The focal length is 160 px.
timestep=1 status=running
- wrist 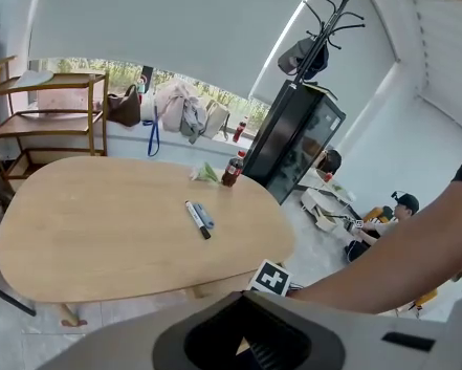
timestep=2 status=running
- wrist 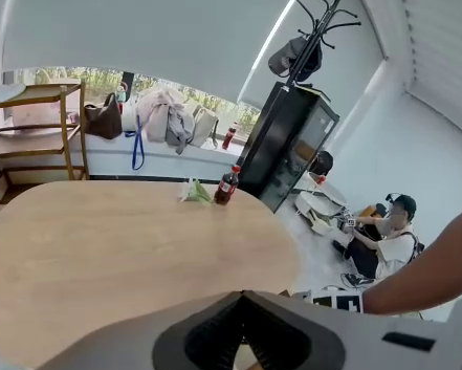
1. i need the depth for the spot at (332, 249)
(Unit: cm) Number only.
151.3
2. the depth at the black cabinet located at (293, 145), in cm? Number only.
101.5
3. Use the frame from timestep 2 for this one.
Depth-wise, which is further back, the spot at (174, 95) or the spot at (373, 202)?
spot at (373, 202)
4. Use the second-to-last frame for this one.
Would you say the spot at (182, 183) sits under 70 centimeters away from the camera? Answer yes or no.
Yes.
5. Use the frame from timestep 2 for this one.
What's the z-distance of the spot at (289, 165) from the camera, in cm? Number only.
114.2
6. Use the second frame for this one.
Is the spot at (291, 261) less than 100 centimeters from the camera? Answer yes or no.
Yes.
